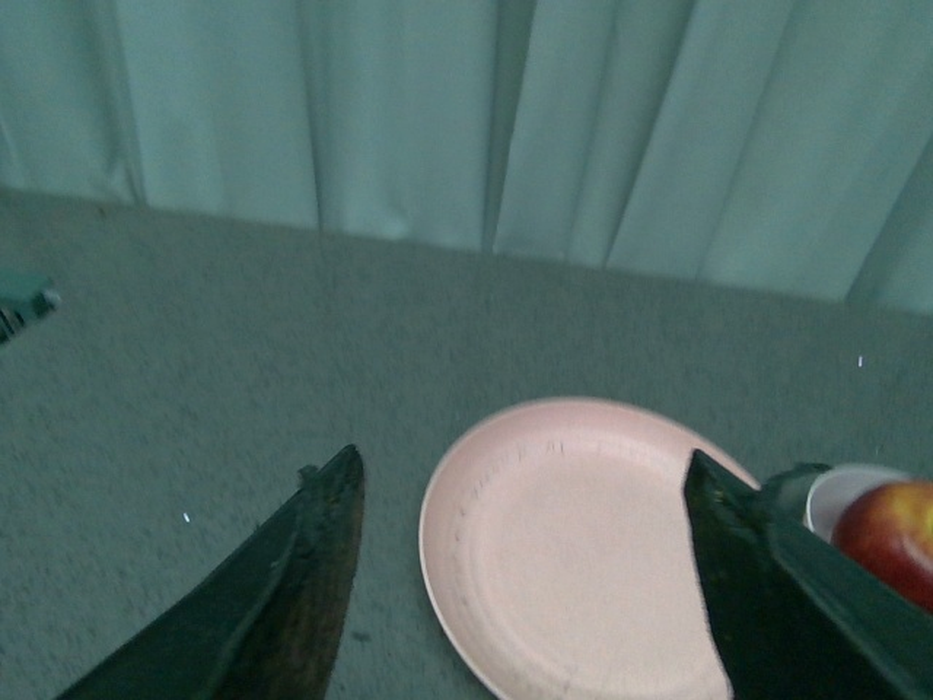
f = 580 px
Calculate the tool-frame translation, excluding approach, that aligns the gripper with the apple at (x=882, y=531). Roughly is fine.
right: 22 centimeters / down: 18 centimeters
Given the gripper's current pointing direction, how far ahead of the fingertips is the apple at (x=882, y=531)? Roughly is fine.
15 centimeters
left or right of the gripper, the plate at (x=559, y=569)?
right
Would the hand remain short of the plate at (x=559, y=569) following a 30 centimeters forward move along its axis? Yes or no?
no
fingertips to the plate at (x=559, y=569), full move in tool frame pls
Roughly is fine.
right: 5 centimeters / down: 22 centimeters / forward: 16 centimeters
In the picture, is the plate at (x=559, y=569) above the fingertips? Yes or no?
no
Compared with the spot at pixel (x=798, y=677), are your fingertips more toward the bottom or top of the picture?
top
